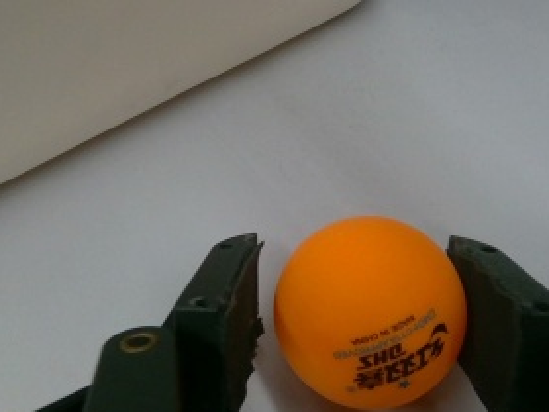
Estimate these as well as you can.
how wide the orange ball seen at (369, 293) is?
1. 3.3 cm
2. 4.9 cm
1
